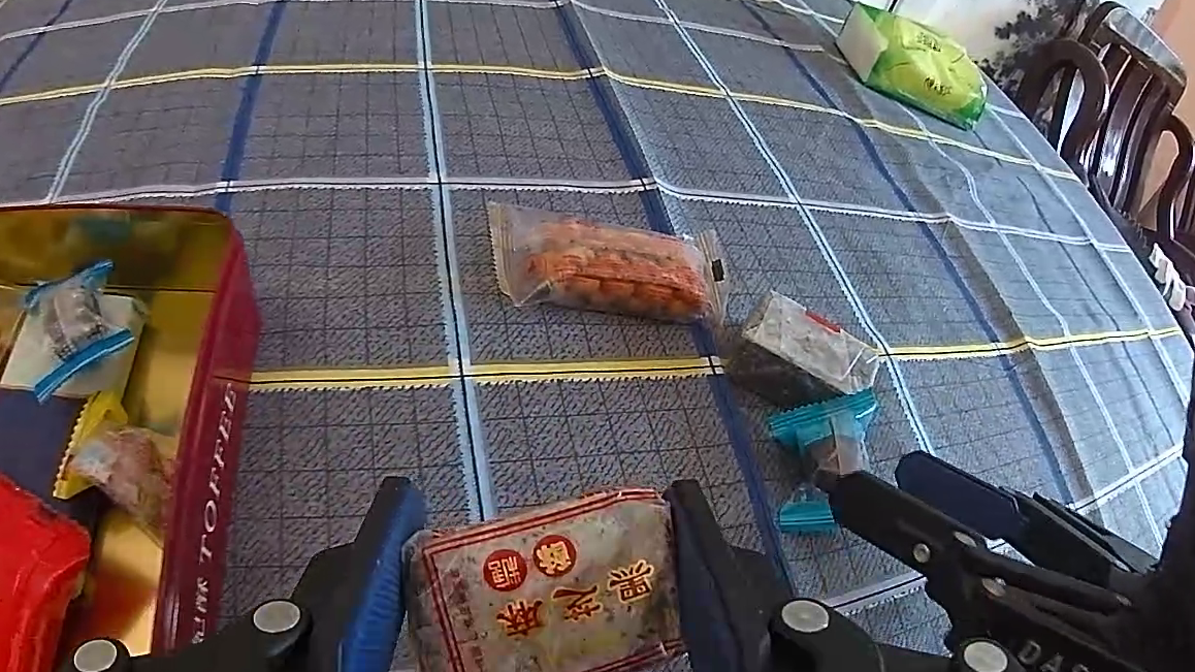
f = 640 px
(1) Is the orange snack bag @ x=610, y=273 farther from or closer to the camera than the green tissue pack? State which.
A: farther B: closer
Solution: B: closer
(2) Which side of the image would the blue-ended candy move toward on its way to the orange snack bag @ x=610, y=273, the left or the right?
A: right B: left
Solution: B: left
(3) Moving the dark seed packet toward the red toffee tin @ x=207, y=417: is that a move to the left or to the right in this view?
A: right B: left
Solution: B: left
